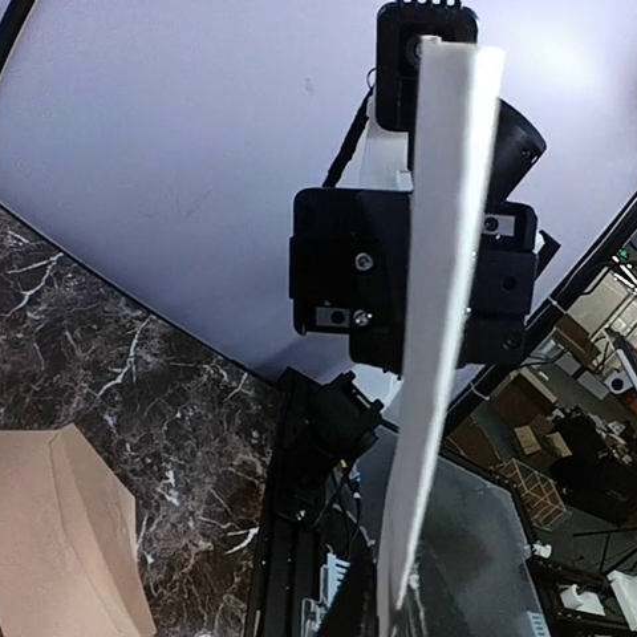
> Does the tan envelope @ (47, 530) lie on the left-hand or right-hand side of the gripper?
Left for the tan envelope @ (47, 530).
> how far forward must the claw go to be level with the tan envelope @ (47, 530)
Around 121 mm to go.
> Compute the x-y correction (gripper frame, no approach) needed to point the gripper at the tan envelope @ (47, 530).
It's 281 mm to the left and 186 mm down in the gripper's frame.
